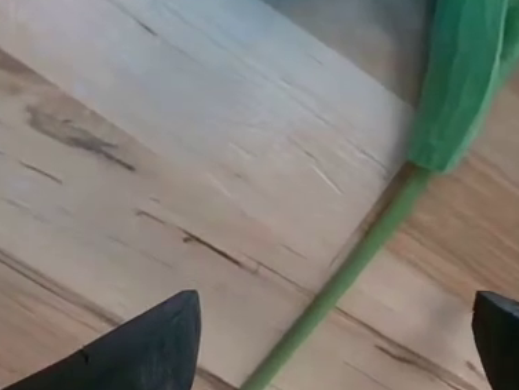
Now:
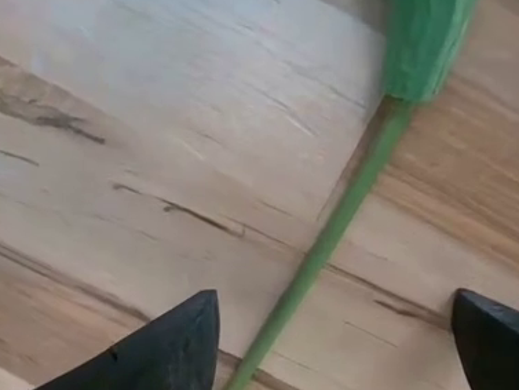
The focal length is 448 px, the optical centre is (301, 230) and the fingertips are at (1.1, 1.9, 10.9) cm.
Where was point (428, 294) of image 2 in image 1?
[426, 343]
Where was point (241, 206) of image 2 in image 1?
[260, 245]
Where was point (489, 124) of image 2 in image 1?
[496, 197]
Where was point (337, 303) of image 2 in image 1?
[339, 345]
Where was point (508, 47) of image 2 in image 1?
out of view
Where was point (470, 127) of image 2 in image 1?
[479, 198]
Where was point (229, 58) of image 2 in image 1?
[268, 109]
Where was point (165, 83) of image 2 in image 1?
[204, 124]
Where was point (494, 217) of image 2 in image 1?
[492, 279]
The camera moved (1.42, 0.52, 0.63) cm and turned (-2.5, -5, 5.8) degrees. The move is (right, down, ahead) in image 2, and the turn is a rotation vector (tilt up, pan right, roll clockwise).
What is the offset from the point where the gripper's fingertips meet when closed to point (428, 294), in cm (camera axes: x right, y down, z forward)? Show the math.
Same point in image 1: (426, 343)
Lens distortion: small
Corrected for the turn = (426, 343) rotated by (2.5, 5, -5.8) degrees = (478, 310)
Parallax in x = 478 − 428 = 50 px
Pixels from centre = 478 − 301 = 177 px
Depth = (focal length × move right − pixels from centre × move ahead) ÷ parallax = (448 × 1.42 − 177 × 0.63) ÷ 50 = (636.16 − 111.51) ÷ 50 = 524.65 ÷ 50 = 10.5 cm
Right of the camera = (x − centre x) × depth ÷ focal length = (428 − 301) × 10.5 ÷ 448 = 3.0 cm
Down from the camera = (y − centre y) × depth ÷ focal length = (294 − 230) × 10.5 ÷ 448 = 1.5 cm
Offset = (right, down, depth) − fingertips = (3.0, 1.5, 10.5) − (1.1, 1.9, 10.9) = (1.9, -0.4, -0.4) cm
Is that point where the fingertips would close? yes
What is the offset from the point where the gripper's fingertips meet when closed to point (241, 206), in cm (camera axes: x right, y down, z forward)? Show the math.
Same point in image 1: (260, 245)
Lens distortion: small
Corrected for the turn = (260, 245) rotated by (2.5, 5, -5.8) degrees = (300, 228)
Parallax in x = 300 − 241 = 59 px
Pixels from centre = 300 − 301 = -1 px
Depth = (focal length × move right − pixels from centre × move ahead) ÷ parallax = (448 × 1.42 − (-1) × 0.63) ÷ 59 = (636.16 − (-0.63)) ÷ 59 = 636.79 ÷ 59 = 10.8 cm
Right of the camera = (x − centre x) × depth ÷ focal length = (241 − 301) × 10.8 ÷ 448 = -1.4 cm
Down from the camera = (y − centre y) × depth ÷ focal length = (206 − 230) × 10.8 ÷ 448 = -0.6 cm
Offset = (right, down, depth) − fingertips = (-1.4, -0.6, 10.8) − (1.1, 1.9, 10.9) = (-2.5, -2.5, -0.1) cm
Is that point where the fingertips would close? no
